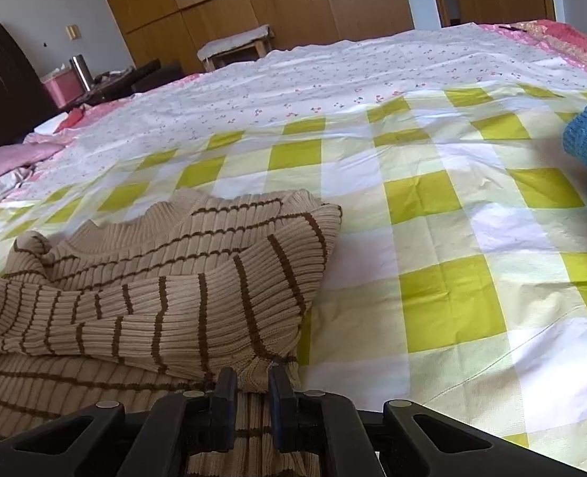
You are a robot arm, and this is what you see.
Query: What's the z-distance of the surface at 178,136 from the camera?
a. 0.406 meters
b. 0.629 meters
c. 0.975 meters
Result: b.
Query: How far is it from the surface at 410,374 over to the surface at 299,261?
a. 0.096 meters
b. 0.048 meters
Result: a.
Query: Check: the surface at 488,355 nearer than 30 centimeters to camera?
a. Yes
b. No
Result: a.
